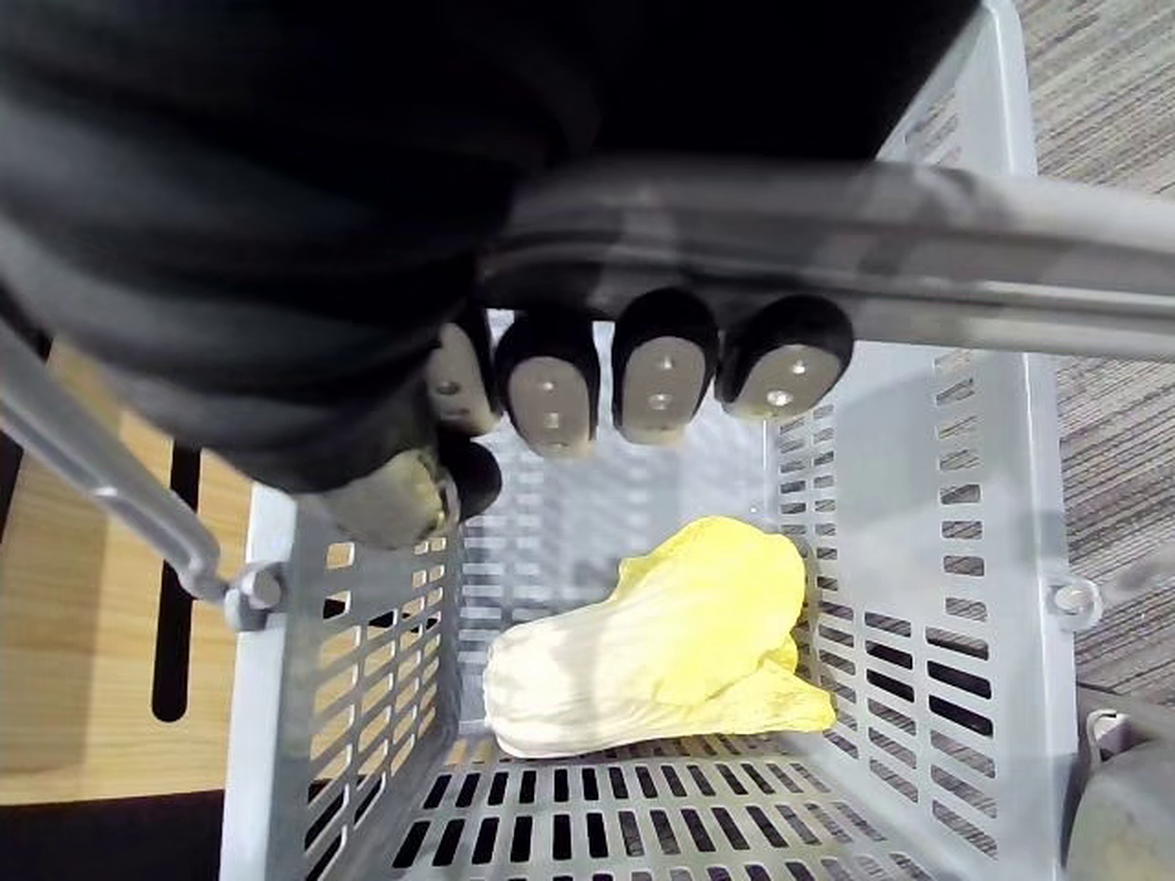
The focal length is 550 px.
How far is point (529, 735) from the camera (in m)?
0.278
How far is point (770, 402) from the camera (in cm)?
9.6
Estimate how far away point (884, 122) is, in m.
0.062
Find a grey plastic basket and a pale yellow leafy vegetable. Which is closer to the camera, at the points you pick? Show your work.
Grey plastic basket: pixel (915, 490), depth ≈ 23.3 cm
Pale yellow leafy vegetable: pixel (687, 652), depth ≈ 28.7 cm
Comparison: 23.3 < 28.7
Closer: grey plastic basket
